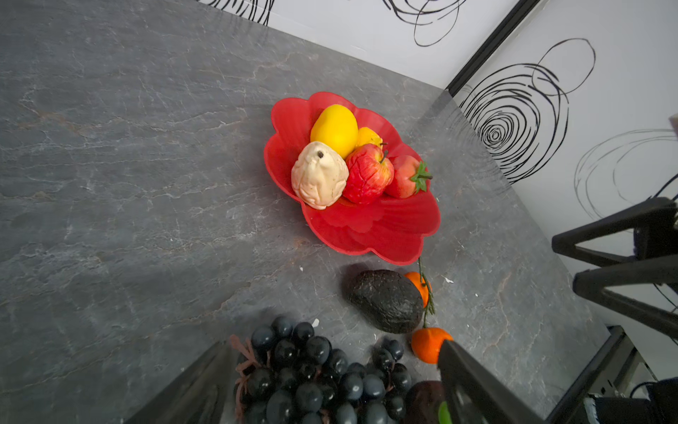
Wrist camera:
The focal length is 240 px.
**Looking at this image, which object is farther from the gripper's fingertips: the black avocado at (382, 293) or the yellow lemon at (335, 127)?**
the yellow lemon

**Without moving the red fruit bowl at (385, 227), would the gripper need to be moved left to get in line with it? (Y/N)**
N

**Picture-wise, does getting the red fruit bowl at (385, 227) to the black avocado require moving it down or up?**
down

